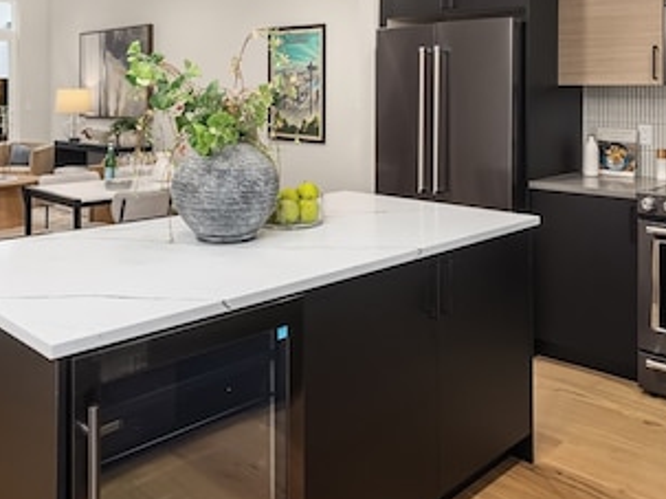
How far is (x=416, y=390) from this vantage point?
228 cm

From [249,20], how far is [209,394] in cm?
514

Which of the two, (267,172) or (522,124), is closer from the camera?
(267,172)

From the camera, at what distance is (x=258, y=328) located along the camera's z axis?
1.72 meters

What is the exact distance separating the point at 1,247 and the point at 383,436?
1.20 meters

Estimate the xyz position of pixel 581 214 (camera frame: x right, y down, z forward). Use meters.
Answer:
(1.18, -0.17, 3.64)

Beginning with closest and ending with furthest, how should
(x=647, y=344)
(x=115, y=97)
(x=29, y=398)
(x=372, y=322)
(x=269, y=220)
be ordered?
(x=29, y=398) < (x=372, y=322) < (x=269, y=220) < (x=647, y=344) < (x=115, y=97)

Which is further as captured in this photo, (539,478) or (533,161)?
(533,161)

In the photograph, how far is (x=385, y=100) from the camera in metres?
4.10

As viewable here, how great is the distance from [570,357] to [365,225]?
71.7 inches

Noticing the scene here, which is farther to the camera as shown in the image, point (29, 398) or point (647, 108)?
point (647, 108)

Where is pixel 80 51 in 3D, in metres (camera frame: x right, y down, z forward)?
(-2.93, -2.29, 8.56)

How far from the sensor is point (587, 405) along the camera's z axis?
11.2ft

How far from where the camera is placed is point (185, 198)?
7.01 ft

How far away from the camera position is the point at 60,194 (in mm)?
5339

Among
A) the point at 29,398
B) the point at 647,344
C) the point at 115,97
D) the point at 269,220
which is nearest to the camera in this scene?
the point at 29,398

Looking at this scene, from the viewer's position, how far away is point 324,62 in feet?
18.8

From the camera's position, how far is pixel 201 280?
1754 mm

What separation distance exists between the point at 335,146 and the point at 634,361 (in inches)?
115

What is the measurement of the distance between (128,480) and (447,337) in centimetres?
114

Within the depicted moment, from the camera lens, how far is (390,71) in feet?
13.3

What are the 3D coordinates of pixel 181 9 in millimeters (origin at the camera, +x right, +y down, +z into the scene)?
(-1442, -2280, 7027)

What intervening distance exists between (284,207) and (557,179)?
1.98 m
